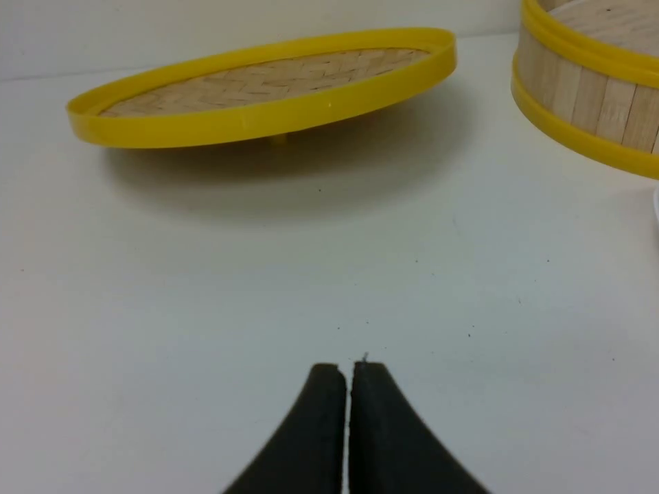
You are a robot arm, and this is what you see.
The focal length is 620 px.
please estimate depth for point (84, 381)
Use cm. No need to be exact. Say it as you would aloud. twenty-nine centimetres
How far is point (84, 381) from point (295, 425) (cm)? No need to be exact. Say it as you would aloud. twenty-three centimetres
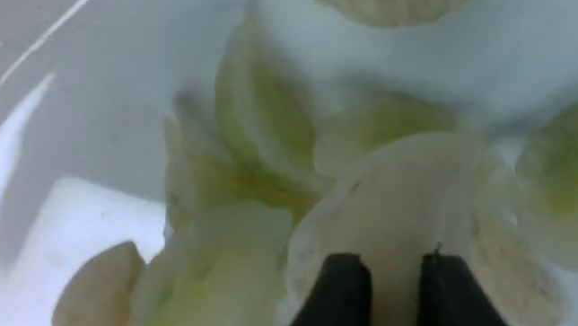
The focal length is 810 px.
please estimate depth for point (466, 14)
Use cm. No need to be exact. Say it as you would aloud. eighteen centimetres
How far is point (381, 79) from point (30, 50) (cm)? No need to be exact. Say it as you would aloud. eight centimetres
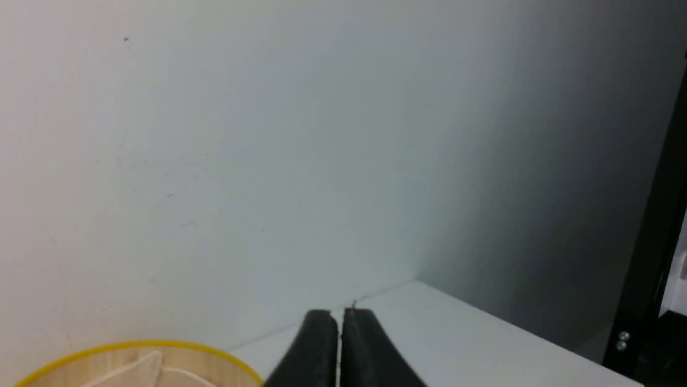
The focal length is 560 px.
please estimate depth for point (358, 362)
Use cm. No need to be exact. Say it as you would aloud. nine centimetres
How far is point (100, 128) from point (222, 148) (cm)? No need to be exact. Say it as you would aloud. fourteen centimetres
